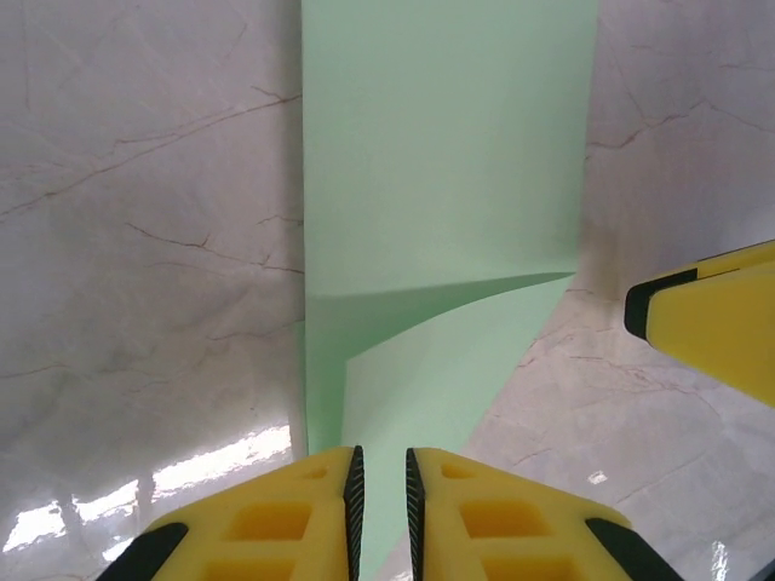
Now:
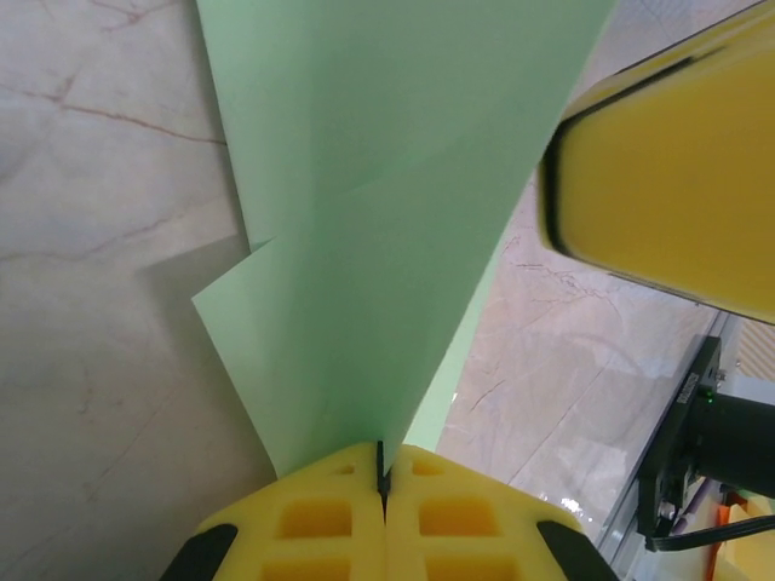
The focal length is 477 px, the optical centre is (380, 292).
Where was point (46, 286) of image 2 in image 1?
[245, 348]
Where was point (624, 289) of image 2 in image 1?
[724, 388]
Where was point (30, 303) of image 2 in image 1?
[238, 355]
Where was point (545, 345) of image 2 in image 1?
[604, 426]
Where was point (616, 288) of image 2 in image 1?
[711, 386]
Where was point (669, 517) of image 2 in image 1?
out of view
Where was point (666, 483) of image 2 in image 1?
out of view
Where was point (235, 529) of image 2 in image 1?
on the gripper
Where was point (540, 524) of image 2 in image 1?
on the gripper
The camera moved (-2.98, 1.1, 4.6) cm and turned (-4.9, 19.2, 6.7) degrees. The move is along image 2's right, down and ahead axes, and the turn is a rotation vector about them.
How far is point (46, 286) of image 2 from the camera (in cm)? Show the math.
In image 1: (245, 348)
Lens distortion: small
Corrected for the turn = (245, 348) rotated by (4.9, -19.2, -6.7) degrees = (55, 341)
Disparity in y = 341 - 286 = 55 px
Pixels from centre = 341 - 292 = 49 px
Depth = (focal length * move down - pixels from centre * move ahead) / disparity = (477 * 1.1 - 49 * 4.6) / 55 = (524.7 - 225.4) / 55 = 299.3 / 55 = 5.4 cm
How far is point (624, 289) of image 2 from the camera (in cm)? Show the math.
In image 1: (724, 388)
Lens distortion: small
Corrected for the turn = (724, 388) rotated by (4.9, -19.2, -6.7) degrees = (525, 309)
Disparity in x = 525 - 624 = -99 px
Pixels from centre = 525 - 380 = 145 px
Depth = (focal length * move right - pixels from centre * move ahead) / disparity = (477 * (-2.98) - 145 * 4.6) / (-99) = (-1421.46 - 667) / (-99) = -2088.46 / (-99) = 21.1 cm
